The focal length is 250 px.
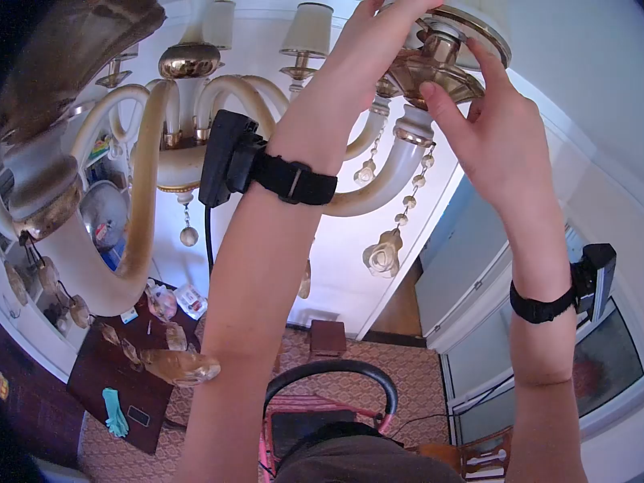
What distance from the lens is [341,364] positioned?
0.607 meters

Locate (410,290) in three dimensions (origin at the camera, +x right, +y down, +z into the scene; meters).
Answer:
(1.308, 0.732, 3.503)

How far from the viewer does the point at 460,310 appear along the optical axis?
8.287ft

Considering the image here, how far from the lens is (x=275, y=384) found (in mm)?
553

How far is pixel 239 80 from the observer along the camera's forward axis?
0.818 ft

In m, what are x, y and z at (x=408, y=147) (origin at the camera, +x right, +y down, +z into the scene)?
(0.078, -0.087, 0.207)

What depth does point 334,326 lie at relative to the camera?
7.048 ft

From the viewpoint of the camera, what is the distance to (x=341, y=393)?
2.220 m

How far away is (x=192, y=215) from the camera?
44.0cm

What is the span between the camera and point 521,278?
0.482ft

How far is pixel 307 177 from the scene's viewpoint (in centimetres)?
16.3
